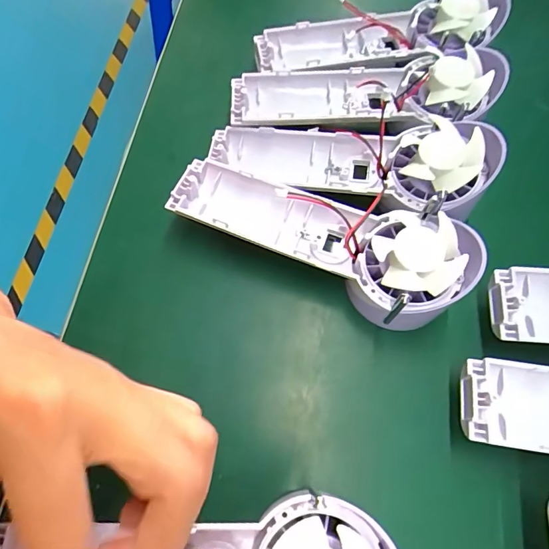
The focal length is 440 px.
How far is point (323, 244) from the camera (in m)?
0.24
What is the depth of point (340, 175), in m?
0.26
